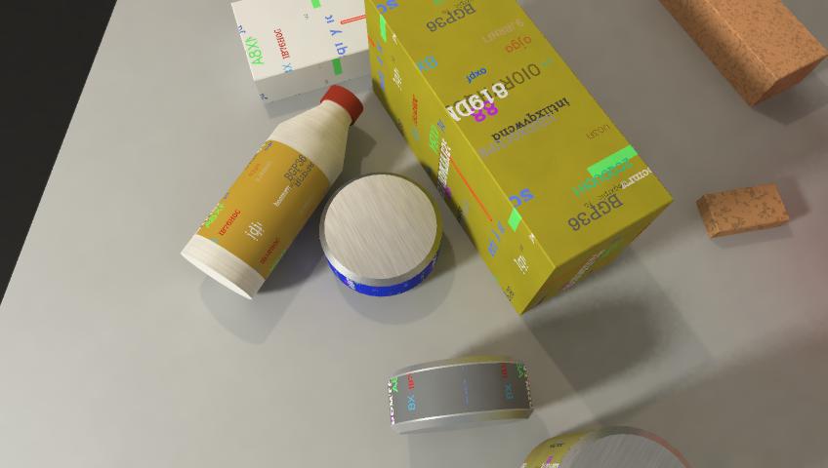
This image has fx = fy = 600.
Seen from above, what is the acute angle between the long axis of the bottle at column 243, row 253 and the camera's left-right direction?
60 degrees
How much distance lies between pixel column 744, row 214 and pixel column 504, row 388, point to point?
241 millimetres
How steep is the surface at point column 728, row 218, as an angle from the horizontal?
0 degrees
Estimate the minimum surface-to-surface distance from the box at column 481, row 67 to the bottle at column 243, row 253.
21 millimetres
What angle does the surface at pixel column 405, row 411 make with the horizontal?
52 degrees
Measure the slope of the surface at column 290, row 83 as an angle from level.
90 degrees
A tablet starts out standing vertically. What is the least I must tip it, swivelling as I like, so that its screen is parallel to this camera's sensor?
69 degrees
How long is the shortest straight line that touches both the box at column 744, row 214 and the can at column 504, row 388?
183 millimetres
